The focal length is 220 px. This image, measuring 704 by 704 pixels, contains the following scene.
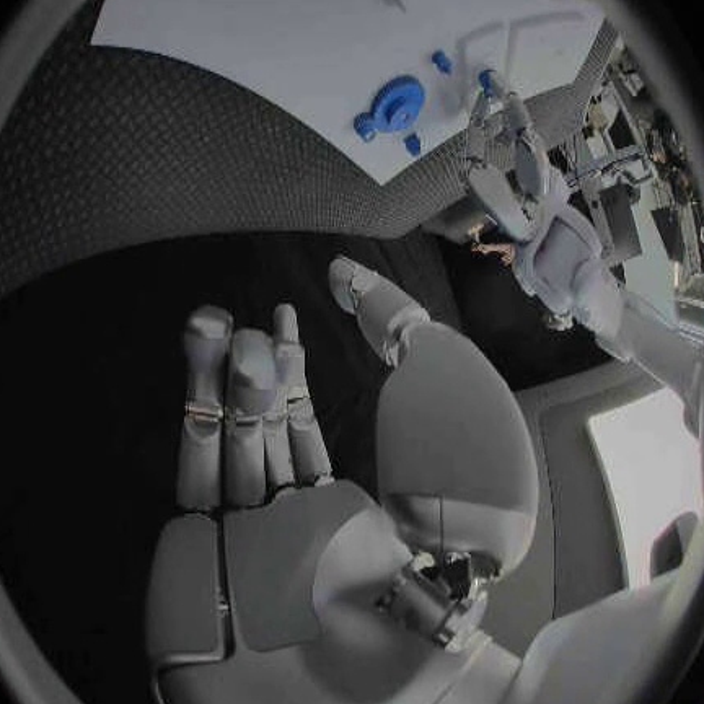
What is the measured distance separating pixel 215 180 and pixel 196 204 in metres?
0.032

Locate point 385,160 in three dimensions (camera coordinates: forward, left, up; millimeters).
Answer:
(280, -53, 227)

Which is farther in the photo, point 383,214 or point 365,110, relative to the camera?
point 383,214

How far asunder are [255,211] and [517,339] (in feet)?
11.106

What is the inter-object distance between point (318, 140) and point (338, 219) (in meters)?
0.216

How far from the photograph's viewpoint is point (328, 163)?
239 mm

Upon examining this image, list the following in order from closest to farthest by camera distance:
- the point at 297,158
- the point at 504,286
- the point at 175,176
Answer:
the point at 175,176 < the point at 297,158 < the point at 504,286

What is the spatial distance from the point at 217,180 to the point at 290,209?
0.447 feet

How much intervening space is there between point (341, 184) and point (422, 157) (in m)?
0.151

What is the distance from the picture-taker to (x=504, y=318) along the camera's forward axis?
2633 millimetres

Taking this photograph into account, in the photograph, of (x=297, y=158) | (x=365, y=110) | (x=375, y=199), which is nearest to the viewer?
(x=365, y=110)

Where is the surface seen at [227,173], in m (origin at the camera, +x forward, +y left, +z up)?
(0.167, 0.119, 0.142)

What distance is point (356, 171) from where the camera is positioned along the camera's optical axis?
11.14 inches

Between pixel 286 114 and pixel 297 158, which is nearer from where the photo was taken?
pixel 286 114

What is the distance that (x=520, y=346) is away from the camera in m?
2.586

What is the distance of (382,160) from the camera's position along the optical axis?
27.6cm

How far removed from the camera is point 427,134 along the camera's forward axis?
0.812 feet

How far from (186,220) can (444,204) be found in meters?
0.685

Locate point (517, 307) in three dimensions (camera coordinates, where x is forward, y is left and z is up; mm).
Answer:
(2460, -2209, 478)

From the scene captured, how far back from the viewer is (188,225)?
18.9cm

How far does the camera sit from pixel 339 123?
17.8 cm

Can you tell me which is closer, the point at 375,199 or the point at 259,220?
the point at 259,220

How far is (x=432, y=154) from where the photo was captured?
31.0 centimetres
